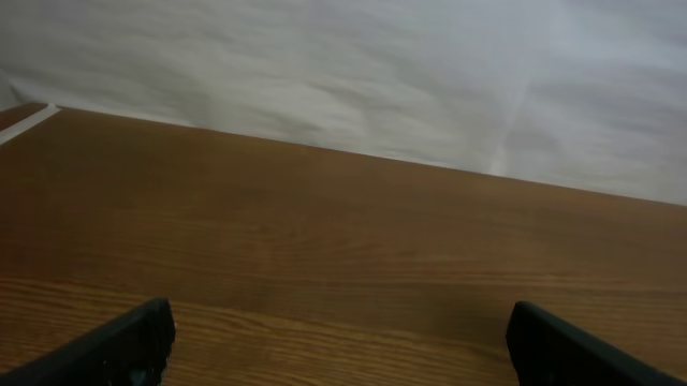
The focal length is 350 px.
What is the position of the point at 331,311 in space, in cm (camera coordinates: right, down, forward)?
(-0.4, 10.7, 31.7)

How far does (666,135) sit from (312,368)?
712 millimetres

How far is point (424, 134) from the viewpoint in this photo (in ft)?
2.05

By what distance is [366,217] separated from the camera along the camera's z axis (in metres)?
0.46

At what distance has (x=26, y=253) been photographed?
325 millimetres

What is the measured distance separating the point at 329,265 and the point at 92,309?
0.21m

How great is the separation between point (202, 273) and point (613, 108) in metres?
0.68

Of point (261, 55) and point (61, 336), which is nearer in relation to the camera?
point (61, 336)

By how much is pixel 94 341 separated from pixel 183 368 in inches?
8.41

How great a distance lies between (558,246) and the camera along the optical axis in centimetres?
46.8

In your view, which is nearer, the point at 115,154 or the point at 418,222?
the point at 418,222

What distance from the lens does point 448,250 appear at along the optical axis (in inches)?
16.71

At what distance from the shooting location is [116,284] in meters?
0.31

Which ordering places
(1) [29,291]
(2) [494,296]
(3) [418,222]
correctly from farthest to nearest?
1. (3) [418,222]
2. (2) [494,296]
3. (1) [29,291]

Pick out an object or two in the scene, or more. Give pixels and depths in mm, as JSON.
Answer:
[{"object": "pale wall", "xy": [354, 64], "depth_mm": 573}]

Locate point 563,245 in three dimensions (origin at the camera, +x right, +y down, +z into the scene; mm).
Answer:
(311, 70, 472)

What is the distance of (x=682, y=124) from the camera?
0.58 m

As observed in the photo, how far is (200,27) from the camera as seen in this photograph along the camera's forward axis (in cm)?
55.3
